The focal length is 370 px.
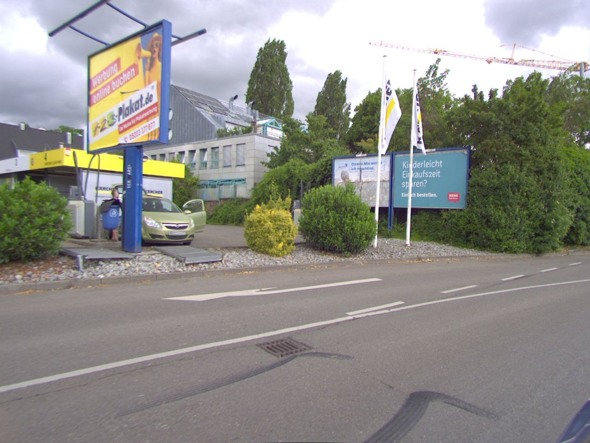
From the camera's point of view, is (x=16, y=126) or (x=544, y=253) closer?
(x=544, y=253)

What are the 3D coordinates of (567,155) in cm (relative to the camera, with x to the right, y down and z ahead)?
(1241, -291, 1627)

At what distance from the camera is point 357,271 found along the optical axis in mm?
9568

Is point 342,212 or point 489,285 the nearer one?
point 489,285

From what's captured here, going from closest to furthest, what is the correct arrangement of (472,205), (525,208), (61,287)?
1. (61,287)
2. (525,208)
3. (472,205)

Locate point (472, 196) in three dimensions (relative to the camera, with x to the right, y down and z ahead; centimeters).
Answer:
(836, -111, 1692)

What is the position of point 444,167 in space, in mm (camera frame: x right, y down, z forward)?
(7156, -2476, 17224)

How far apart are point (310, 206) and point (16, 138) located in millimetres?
62725

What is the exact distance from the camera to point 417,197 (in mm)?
18123

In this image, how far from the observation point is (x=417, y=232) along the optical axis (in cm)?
1802

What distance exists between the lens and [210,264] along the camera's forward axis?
887cm

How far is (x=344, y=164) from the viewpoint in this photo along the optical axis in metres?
20.9

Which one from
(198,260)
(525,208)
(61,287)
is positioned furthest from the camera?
(525,208)

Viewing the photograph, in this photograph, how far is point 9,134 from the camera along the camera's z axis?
5647 centimetres

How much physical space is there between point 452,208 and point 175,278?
43.7ft

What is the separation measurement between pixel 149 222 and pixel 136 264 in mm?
2635

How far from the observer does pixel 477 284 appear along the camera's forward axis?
856 centimetres

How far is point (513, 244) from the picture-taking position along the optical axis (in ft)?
49.3

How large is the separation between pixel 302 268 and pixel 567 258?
39.0ft

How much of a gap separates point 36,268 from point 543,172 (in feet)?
60.5

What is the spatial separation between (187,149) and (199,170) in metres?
3.02

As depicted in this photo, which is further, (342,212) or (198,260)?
(342,212)

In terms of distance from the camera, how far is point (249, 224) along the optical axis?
34.6 feet
